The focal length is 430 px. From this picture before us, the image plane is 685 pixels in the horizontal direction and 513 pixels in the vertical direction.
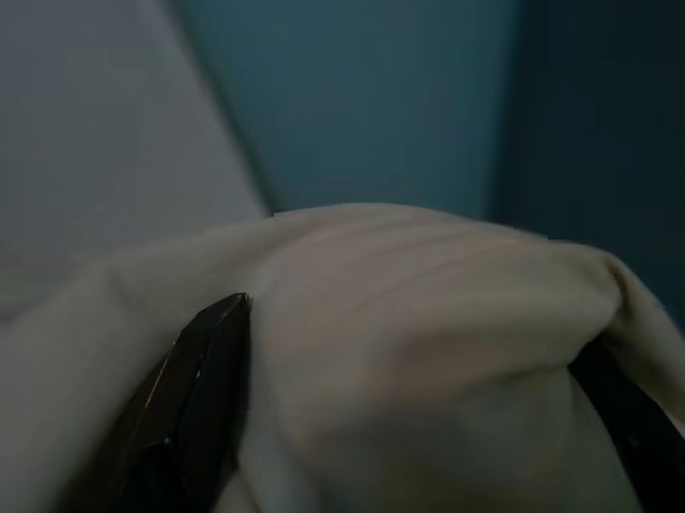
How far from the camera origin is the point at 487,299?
0.072 m

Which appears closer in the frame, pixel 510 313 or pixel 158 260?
pixel 510 313

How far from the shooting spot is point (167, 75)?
0.352 meters

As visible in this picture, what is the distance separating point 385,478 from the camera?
0.223ft

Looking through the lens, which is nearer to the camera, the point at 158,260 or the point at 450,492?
the point at 450,492

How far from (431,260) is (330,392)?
30 mm

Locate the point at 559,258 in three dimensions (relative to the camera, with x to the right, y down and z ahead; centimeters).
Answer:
(4.0, 0.1, 8.1)

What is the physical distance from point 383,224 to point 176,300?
0.052m

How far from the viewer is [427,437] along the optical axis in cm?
6.7

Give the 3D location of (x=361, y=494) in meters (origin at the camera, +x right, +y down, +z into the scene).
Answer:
(0.003, 0.039, 0.069)

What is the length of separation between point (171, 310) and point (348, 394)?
0.177 feet

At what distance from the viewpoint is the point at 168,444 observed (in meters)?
0.068

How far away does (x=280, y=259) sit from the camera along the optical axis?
0.105 m

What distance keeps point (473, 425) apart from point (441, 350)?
0.013 metres

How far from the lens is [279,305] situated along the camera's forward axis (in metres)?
0.090

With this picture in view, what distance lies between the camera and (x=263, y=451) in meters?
0.076

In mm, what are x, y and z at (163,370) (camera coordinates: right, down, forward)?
(-33, 22, 79)

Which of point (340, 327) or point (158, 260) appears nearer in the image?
point (340, 327)

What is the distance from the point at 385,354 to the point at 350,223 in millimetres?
48

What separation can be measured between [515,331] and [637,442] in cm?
3.1

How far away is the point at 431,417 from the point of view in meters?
0.066
